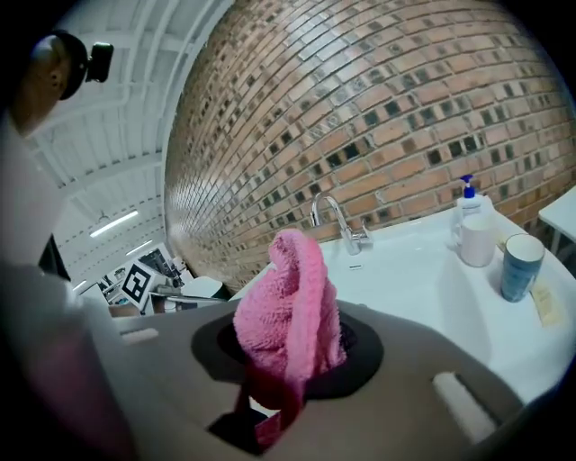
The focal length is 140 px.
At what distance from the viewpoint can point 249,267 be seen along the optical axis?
3.750 feet

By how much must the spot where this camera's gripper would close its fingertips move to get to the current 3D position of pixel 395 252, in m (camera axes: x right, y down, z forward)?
(0.345, 0.025, 0.260)

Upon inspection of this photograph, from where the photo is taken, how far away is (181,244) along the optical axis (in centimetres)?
290.7

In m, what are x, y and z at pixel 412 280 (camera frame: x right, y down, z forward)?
(0.359, 0.153, 0.302)

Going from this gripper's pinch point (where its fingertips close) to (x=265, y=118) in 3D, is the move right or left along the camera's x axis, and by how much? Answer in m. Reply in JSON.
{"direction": "left", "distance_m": 0.101}

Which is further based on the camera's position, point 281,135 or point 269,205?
point 269,205

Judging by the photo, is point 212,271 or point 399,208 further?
point 212,271

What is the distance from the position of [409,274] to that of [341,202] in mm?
335

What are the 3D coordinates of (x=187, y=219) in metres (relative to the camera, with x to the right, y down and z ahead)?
(-1.461, -0.127, 1.689)

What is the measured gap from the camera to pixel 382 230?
0.443 metres

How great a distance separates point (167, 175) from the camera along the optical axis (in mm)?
1605

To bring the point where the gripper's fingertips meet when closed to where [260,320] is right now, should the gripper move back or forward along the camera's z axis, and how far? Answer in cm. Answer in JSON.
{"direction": "back", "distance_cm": 5.6}

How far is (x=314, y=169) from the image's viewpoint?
49.9 cm

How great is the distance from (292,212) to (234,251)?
0.791 m

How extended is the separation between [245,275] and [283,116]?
4.231 feet

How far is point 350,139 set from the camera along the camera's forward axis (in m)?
0.383

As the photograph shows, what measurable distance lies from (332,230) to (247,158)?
1.821 feet

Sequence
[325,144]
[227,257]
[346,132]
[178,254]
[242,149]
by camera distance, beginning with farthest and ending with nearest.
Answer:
1. [178,254]
2. [227,257]
3. [242,149]
4. [325,144]
5. [346,132]

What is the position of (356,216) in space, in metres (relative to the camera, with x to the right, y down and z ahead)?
(0.256, -0.044, 0.486)

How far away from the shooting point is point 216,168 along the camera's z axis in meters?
0.834

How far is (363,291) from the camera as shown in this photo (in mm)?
415

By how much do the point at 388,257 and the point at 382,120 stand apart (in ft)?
1.413

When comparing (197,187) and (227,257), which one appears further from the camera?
(227,257)

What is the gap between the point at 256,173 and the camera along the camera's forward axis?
663 millimetres

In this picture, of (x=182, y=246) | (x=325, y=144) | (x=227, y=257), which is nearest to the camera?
(x=325, y=144)

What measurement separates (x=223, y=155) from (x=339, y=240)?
822mm

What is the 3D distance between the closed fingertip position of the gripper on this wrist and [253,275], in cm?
117.2
